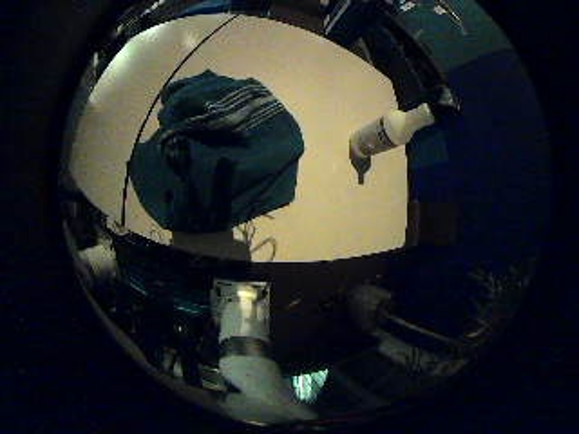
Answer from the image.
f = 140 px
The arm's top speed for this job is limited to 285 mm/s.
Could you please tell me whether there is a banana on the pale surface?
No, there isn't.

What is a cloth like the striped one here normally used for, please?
Wiping or drying things.

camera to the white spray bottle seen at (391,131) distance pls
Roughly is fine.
Around 0.25 metres.

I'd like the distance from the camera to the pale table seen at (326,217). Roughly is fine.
Around 0.31 metres.

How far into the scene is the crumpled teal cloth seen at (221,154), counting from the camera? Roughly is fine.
Around 0.15 metres.

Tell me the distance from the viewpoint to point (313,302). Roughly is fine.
Around 1.19 metres.

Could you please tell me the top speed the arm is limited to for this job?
The arm's top speed is limited to 285 mm/s.

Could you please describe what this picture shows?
A round fisheye view shows a pale surface holding a crumpled dark teal cloth with light stripes and a white bottle lying on its side, with dim clutter around it.

